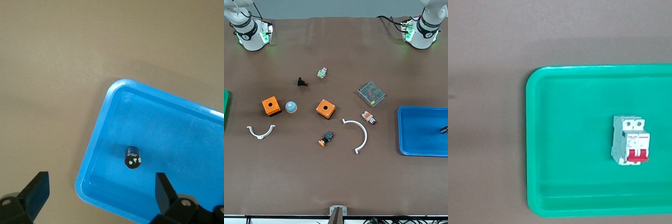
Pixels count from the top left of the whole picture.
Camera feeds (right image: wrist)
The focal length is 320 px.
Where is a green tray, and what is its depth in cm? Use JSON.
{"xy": [577, 190], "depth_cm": 57.6}
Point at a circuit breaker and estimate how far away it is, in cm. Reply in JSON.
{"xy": [631, 141], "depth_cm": 48.8}
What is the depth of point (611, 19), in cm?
50.5
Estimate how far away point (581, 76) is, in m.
0.521
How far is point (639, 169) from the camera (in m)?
0.570
